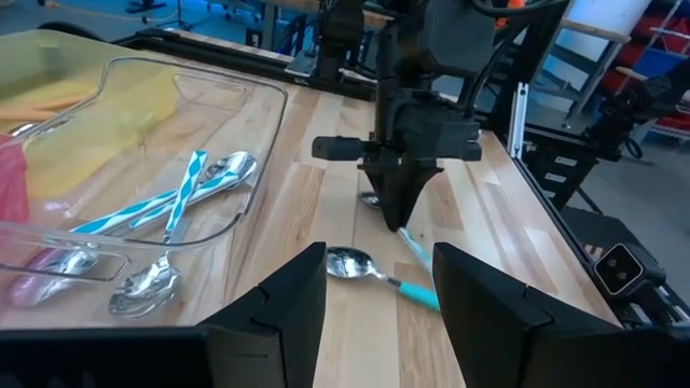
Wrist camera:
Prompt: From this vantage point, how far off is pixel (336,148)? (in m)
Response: Pixel (336,148) sits about 0.314m away.

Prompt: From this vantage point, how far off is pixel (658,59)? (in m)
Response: About 3.167m from the camera.

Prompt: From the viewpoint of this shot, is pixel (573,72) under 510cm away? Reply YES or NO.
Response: YES

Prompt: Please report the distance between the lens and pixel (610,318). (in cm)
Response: Somewhere near 33.8cm.

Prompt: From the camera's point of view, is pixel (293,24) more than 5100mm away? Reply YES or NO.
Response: NO

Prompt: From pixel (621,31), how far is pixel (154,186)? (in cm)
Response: I'd say 414.0cm.

